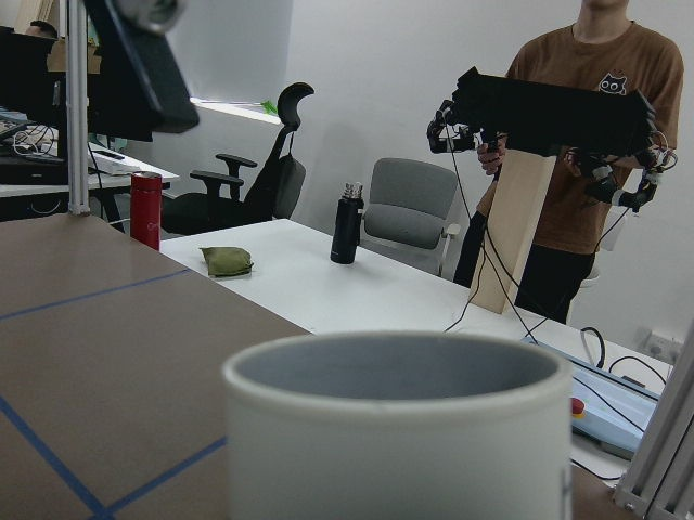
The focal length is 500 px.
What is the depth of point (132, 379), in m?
0.633
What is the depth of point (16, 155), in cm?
172.2
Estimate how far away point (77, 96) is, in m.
1.058
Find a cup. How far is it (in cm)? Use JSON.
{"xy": [380, 425], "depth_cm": 14.8}
